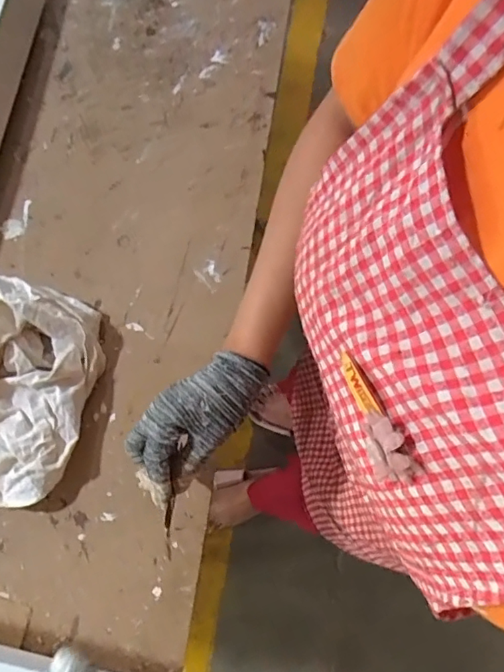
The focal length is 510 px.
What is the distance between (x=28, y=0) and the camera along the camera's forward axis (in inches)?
25.80

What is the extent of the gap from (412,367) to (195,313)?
36.5 centimetres

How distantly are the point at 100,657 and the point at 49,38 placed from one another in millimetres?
738

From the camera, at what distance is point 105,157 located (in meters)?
0.621

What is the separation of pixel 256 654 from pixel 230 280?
3.439ft

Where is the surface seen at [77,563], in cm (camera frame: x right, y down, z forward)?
(-17.7, 22.9, 48.9)

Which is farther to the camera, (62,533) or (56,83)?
(56,83)

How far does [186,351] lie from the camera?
0.560 meters

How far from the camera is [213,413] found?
1.432 feet

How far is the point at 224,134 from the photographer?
64.3 cm

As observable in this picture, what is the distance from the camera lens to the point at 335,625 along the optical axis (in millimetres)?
1238

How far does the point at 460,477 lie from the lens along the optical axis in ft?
0.733

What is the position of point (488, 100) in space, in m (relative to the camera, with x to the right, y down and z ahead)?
(0.092, -0.092, 0.213)

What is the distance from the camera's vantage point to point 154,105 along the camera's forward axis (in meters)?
0.644

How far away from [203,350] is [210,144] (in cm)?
26.4

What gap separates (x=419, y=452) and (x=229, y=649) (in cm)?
121.7

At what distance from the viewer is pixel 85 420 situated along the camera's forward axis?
52.3 centimetres

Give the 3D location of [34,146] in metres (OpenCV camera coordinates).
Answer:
(-0.271, -0.232, 0.615)

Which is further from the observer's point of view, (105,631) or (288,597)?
(288,597)

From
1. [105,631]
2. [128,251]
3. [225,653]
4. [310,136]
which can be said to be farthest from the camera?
[225,653]

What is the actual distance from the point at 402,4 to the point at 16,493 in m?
0.499

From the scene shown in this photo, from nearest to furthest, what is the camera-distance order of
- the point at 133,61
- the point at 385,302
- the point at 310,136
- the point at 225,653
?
the point at 385,302
the point at 310,136
the point at 133,61
the point at 225,653

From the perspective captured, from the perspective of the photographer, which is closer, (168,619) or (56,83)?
(168,619)
